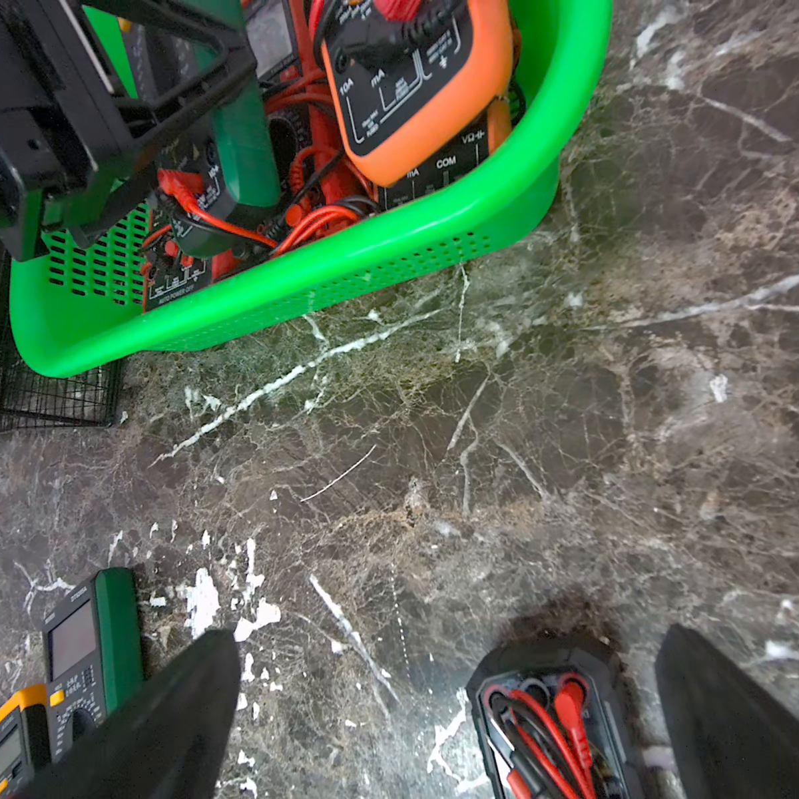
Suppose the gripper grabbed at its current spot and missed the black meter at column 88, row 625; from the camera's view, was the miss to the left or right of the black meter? Right
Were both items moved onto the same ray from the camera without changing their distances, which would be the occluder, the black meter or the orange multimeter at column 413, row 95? The orange multimeter
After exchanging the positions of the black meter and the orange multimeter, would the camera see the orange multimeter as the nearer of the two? No
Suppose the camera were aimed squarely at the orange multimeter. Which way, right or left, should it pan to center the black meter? Left
